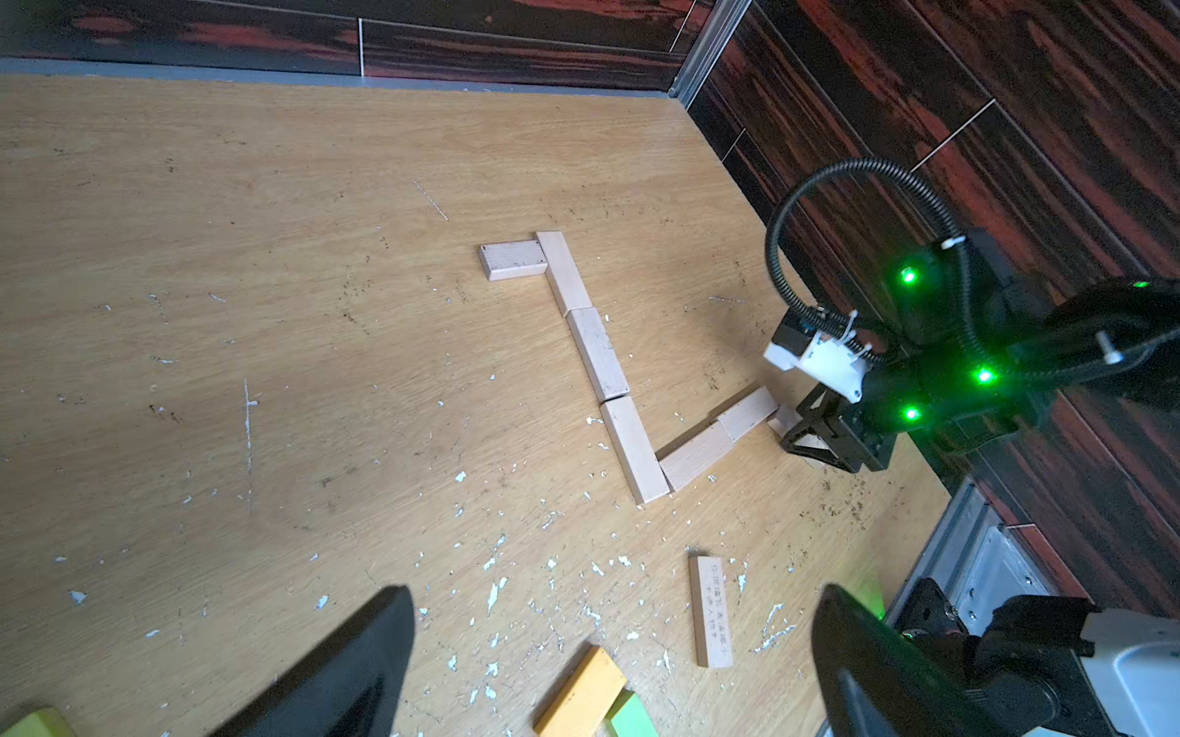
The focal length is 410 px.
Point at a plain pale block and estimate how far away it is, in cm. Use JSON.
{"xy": [563, 274], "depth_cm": 41.8}
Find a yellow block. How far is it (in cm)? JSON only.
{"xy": [592, 689], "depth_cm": 27.5}
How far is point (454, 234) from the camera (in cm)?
39.6
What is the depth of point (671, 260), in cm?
51.9
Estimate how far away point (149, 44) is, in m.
0.321
